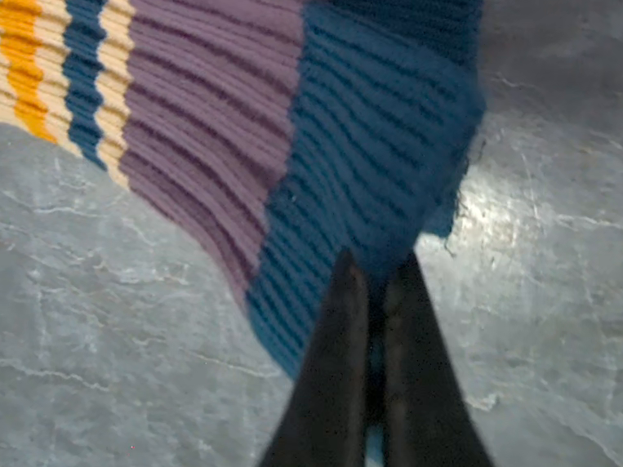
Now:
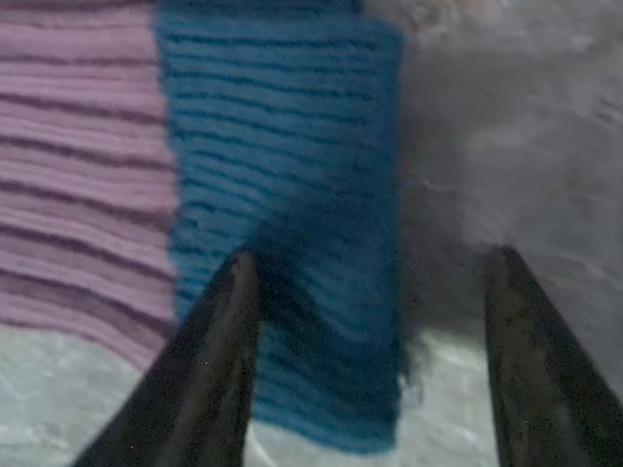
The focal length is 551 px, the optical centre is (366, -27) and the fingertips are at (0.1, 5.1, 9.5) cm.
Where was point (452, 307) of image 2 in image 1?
[515, 169]
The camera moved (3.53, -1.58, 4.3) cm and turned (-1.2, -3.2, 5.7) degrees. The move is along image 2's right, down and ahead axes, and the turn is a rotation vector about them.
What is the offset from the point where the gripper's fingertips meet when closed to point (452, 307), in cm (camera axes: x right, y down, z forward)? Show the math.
In image 1: (515, 169)
Lens distortion: small
Corrected for the turn = (515, 169) rotated by (1.2, 3.2, -5.7) degrees = (566, 142)
Disparity in y = 142 - 307 = -165 px
Pixels from centre = 142 - (-27) = 169 px
Depth = (focal length · move down - pixels from centre · move ahead) / disparity = (551 · (-1.58) - 169 · 4.3) / (-165) = (-870.58 - 726.7) / (-165) = -1597.28 / (-165) = 9.7 cm
Right of the camera ≈ 1.5 cm
Down from the camera ≈ 5.5 cm
From the fingertips = (right, down, depth) - fingertips = (1.5, 5.5, 9.7) - (0.1, 5.1, 9.5) = (1.4, 0.4, 0.2) cm
Between the fingers? yes
